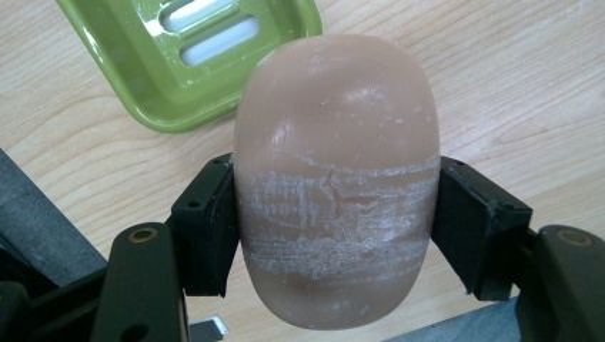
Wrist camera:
How do the spot at pixel (141, 77) and the tan soap bar at (336, 178) compare, which is closer to the camera? Use a full sentence. Measured from the camera, the closer of the spot at pixel (141, 77) and the tan soap bar at (336, 178) is the tan soap bar at (336, 178).
I want the one farther from the camera, the green soap dish at (186, 64) or the spot at pixel (425, 314). Use a full sentence. Of the green soap dish at (186, 64) and the spot at pixel (425, 314), the more distant from the viewpoint is the spot at pixel (425, 314).
Estimate depth: the spot at pixel (170, 157). (Unit: millimetres) Use a full sentence. The range from the camera to the spot at pixel (170, 157) is 186 mm.
